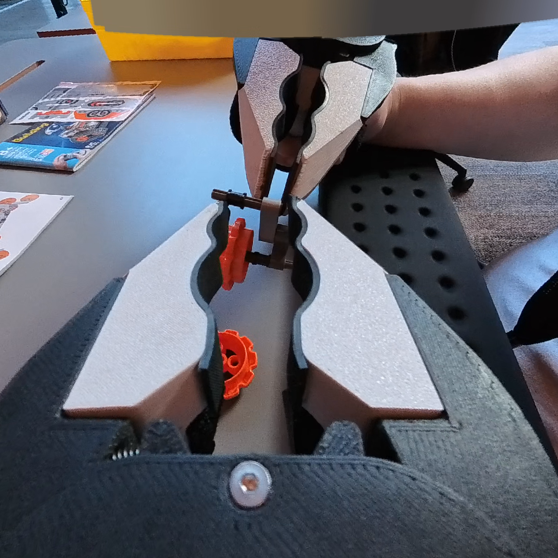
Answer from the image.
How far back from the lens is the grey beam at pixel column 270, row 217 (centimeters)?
Roughly 15cm

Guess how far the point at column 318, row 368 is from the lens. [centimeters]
Roughly 7cm

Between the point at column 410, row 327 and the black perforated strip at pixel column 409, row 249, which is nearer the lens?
The point at column 410, row 327

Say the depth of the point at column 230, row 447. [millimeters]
Roughly 184mm

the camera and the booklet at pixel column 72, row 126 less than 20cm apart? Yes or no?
No

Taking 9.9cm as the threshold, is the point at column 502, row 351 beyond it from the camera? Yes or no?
Yes

